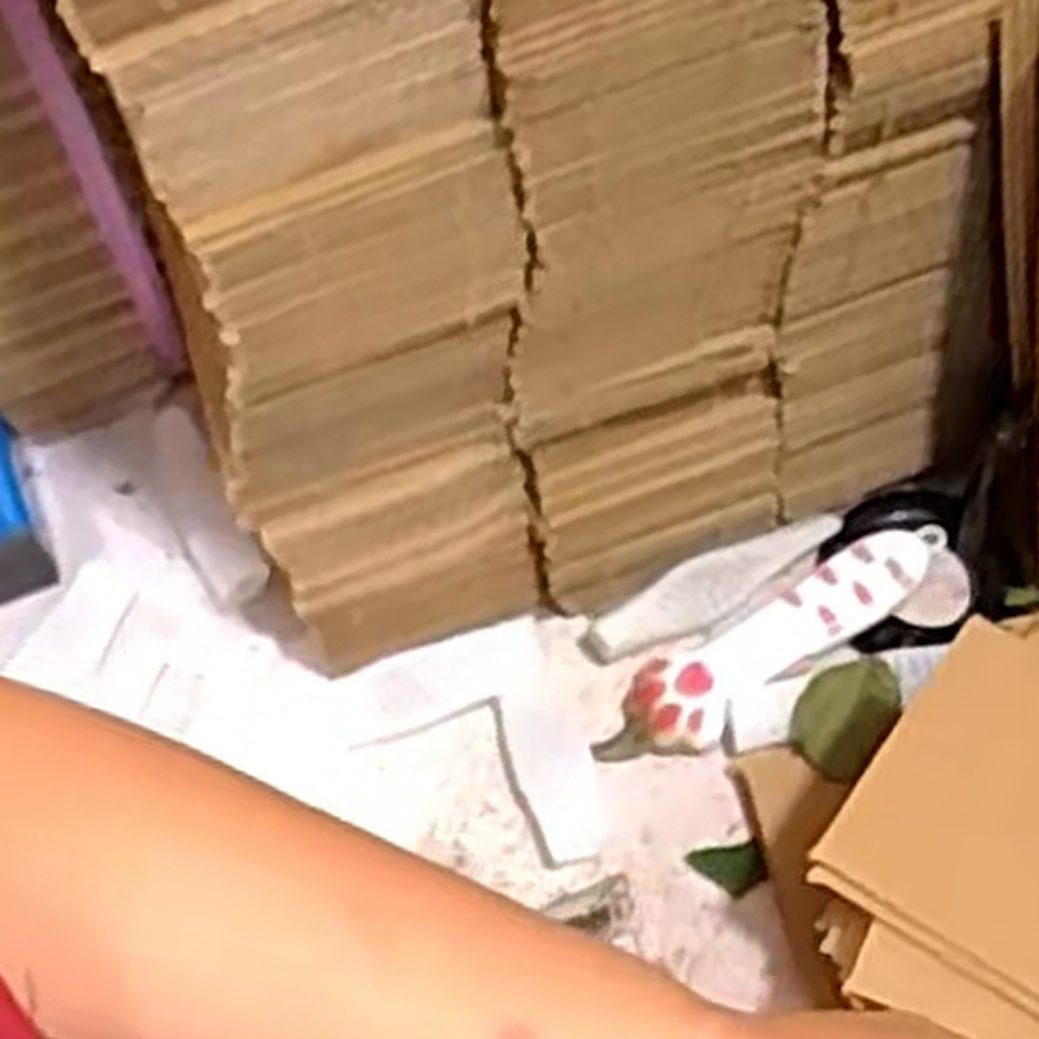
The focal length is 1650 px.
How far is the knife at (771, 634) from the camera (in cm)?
54.1
